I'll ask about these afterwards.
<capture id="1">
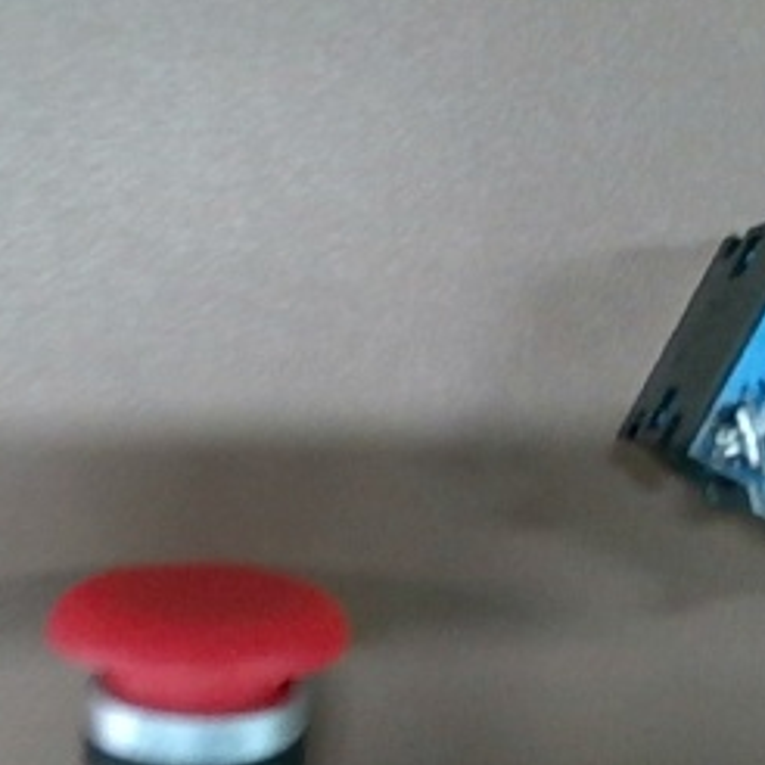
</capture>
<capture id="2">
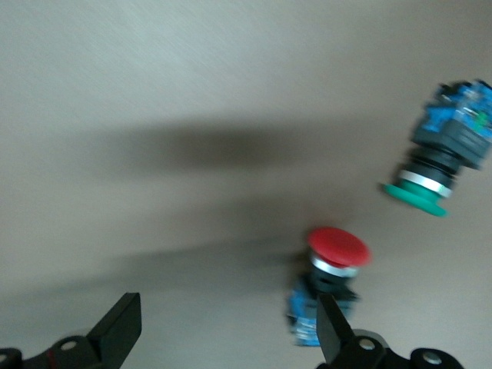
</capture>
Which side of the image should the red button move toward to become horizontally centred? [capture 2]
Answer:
left
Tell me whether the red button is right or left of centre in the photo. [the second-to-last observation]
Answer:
left
